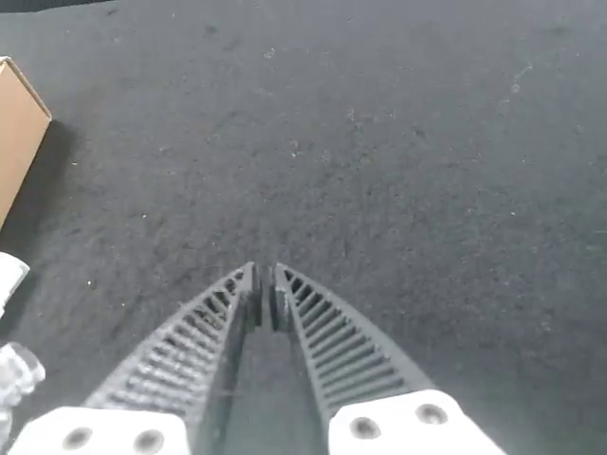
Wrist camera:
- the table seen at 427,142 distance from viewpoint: 25.1 cm
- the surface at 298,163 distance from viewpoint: 25.4 cm
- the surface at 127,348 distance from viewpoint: 20.2 cm
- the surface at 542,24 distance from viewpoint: 29.7 cm
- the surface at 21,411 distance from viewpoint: 19.1 cm
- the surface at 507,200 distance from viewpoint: 22.3 cm
